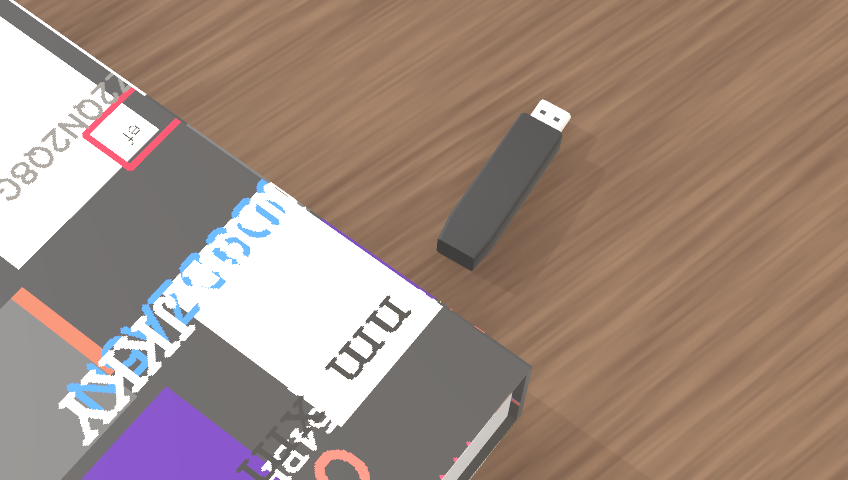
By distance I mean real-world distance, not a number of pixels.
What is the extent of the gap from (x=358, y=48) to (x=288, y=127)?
0.091 ft

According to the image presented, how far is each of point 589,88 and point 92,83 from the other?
117mm

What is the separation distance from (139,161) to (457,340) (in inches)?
3.06

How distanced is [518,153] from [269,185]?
6.2cm

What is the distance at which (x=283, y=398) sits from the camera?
1.005ft

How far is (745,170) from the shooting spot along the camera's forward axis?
36.5cm

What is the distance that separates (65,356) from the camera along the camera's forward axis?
30.9cm

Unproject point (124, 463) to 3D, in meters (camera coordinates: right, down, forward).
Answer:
(-0.057, 0.043, 0.299)

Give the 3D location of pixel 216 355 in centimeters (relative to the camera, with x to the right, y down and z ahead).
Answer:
(-4.1, 2.3, 31.0)

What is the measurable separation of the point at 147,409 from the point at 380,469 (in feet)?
0.154

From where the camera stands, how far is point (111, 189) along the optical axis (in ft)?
1.071

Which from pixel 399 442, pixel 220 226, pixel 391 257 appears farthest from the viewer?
pixel 391 257

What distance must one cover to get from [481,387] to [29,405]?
3.47 inches

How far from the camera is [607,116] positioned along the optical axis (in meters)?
0.371

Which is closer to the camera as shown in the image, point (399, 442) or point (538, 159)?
point (399, 442)

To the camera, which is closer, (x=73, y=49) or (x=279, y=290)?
(x=279, y=290)

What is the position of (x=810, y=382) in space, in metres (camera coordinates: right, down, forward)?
(0.084, 0.031, 0.341)

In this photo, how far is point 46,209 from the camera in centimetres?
32.4

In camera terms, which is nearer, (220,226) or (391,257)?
(220,226)

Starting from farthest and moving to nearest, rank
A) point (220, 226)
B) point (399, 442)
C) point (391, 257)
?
point (391, 257) → point (220, 226) → point (399, 442)

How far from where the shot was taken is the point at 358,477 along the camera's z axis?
300mm

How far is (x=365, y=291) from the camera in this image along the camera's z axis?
31.8 centimetres

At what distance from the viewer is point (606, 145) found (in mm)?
367
